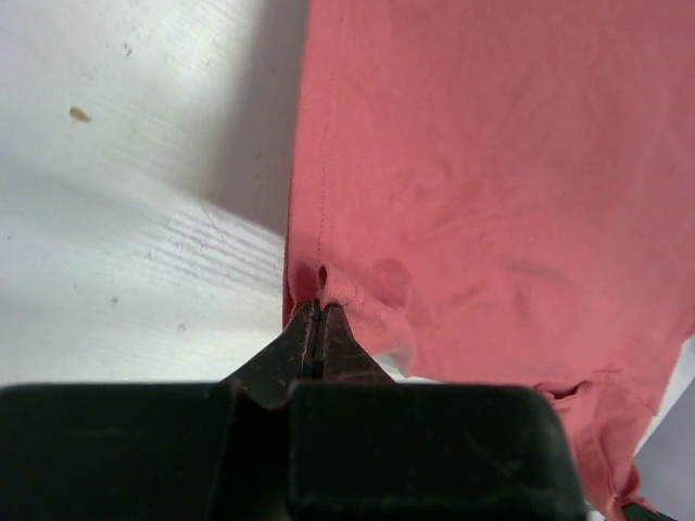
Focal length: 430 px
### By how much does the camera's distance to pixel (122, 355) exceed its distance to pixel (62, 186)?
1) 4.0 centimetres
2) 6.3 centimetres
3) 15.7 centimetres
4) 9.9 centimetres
1)

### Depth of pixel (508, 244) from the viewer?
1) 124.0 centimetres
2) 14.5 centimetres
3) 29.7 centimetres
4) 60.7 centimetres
3)

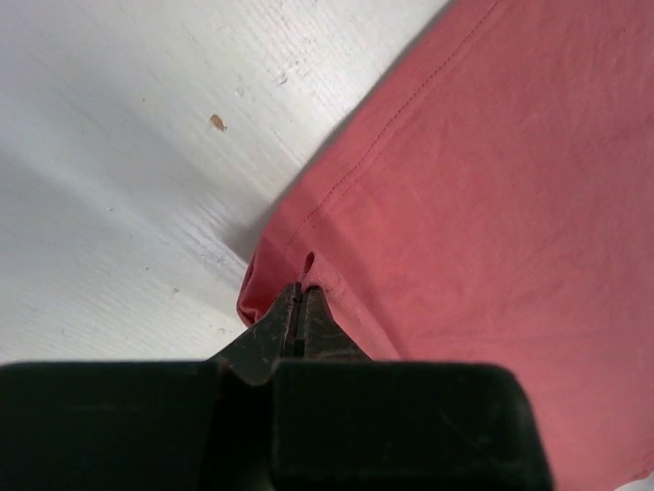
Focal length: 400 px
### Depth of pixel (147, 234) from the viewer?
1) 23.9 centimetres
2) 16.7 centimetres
2)

